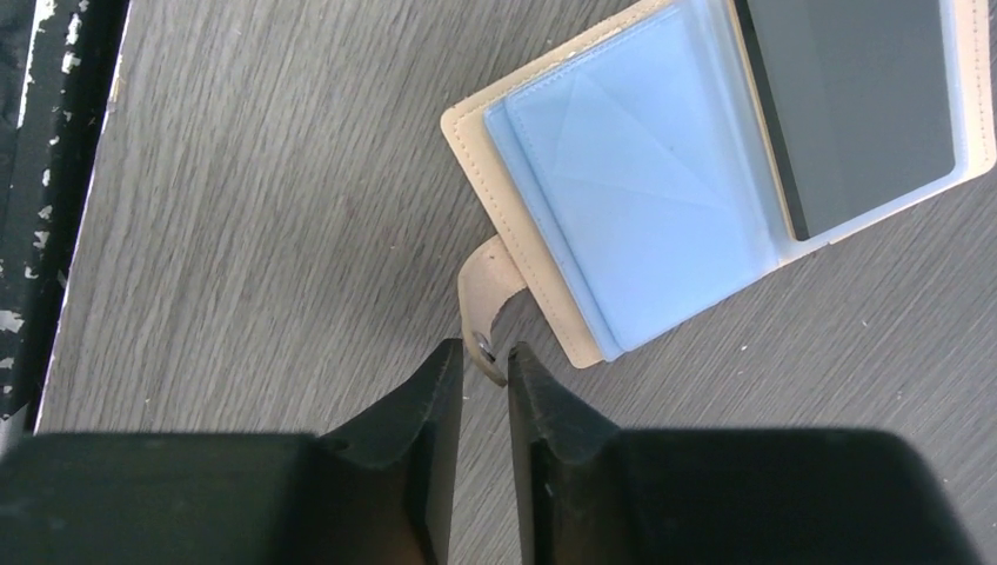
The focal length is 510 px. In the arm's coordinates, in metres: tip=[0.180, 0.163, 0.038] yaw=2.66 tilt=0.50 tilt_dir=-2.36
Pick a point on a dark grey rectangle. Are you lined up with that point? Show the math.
Dark grey rectangle: pixel (845, 55)
Going straight down, the gripper lands at: (475, 328)
Error right in the picture ~ 0.114 m
Error up in the picture ~ 0.081 m
Picture right, in the arm's axes = (cos(yaw), sin(yaw)) = (cos(2.66), sin(2.66)) = (-0.886, 0.463)
Picture up, in the arm's axes = (-sin(yaw), cos(yaw)) = (-0.463, -0.886)
Move = error right * picture right + error up * picture up = 0.114 * (-0.886, 0.463) + 0.081 * (-0.463, -0.886) = (-0.139, -0.019) m
New position = tip + move = (0.180, 0.163) + (-0.139, -0.019) = (0.041, 0.144) m
Length of the move = sqrt((-0.139)**2 + (-0.019)**2) = 0.140 m
Lined up (within 0.02 m)? 0.140 >= 0.02, so no
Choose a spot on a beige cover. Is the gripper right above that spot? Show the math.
Beige cover: pixel (489, 283)
Going straight down, the gripper lands at: (475, 328)
Error right in the picture ~ 0.007 m
Error up in the picture ~ 0.011 m
Picture right, in the arm's axes = (cos(yaw), sin(yaw)) = (cos(2.66), sin(2.66)) = (-0.886, 0.463)
Picture up, in the arm's axes = (-sin(yaw), cos(yaw)) = (-0.463, -0.886)
Move = error right * picture right + error up * picture up = 0.007 * (-0.886, 0.463) + 0.011 * (-0.463, -0.886) = (-0.011, -0.007) m
New position = tip + move = (0.180, 0.163) + (-0.011, -0.007) = (0.169, 0.156) m
Length of the move = sqrt((-0.011)**2 + (-0.007)**2) = 0.013 m
Lined up (within 0.02 m)? 0.013 < 0.02, so yes
